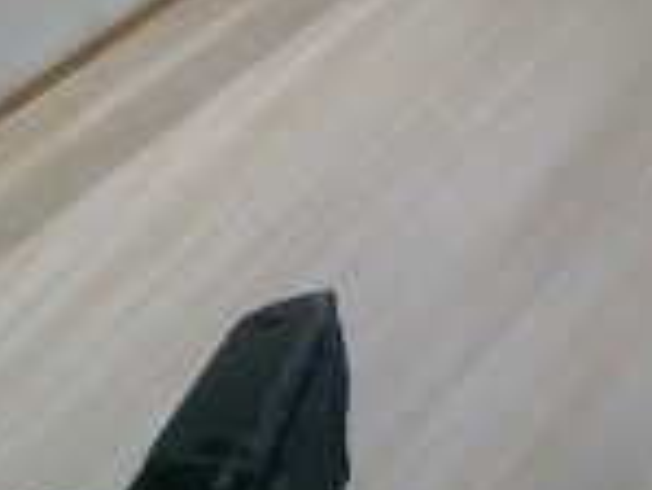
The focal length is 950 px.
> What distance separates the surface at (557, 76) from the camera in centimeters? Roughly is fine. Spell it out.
twenty-two centimetres
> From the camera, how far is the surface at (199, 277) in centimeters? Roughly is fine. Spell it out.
twenty centimetres
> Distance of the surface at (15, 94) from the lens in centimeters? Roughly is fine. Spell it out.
twenty-three centimetres
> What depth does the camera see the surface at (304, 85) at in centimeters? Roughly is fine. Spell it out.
twenty-two centimetres
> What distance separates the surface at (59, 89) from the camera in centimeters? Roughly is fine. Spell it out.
twenty-three centimetres
